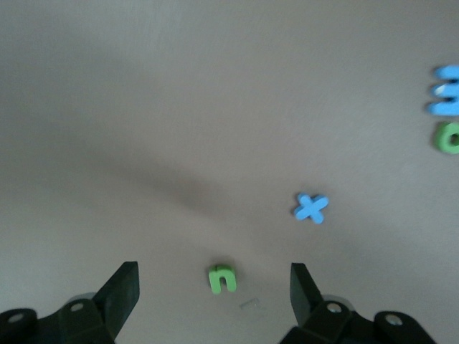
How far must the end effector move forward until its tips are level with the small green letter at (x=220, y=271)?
3.3 in more.
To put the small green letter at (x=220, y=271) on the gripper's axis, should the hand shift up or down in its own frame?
It's down in the gripper's frame.
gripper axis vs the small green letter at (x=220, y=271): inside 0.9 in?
Nope.
